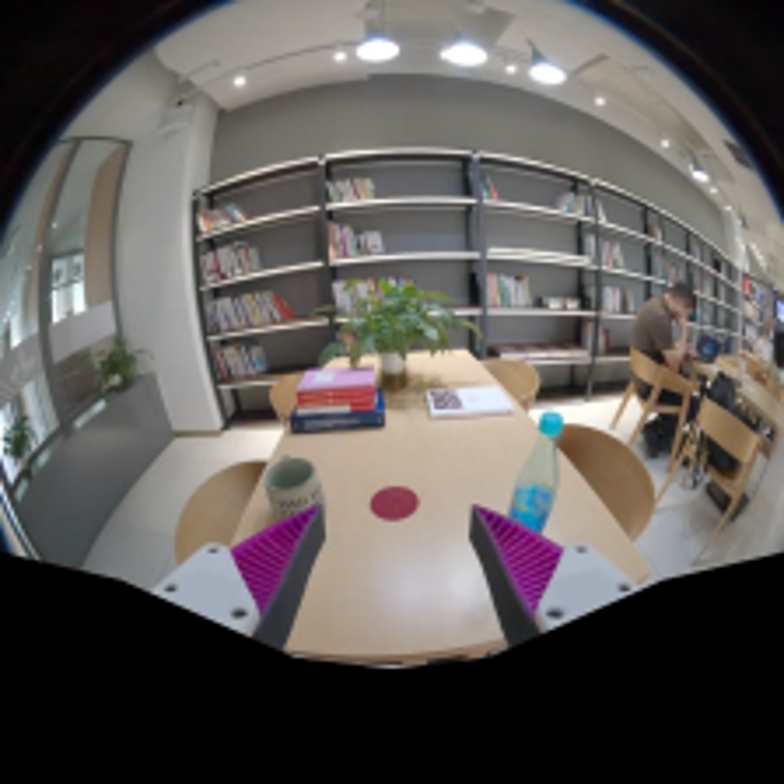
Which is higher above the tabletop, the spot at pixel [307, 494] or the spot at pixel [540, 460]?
The spot at pixel [540, 460] is higher.

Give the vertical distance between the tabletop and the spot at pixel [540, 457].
Its height is 17.0 cm.

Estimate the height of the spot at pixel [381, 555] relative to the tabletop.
Its height is 0.0 cm.

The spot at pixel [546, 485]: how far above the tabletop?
Its height is 13.5 cm.

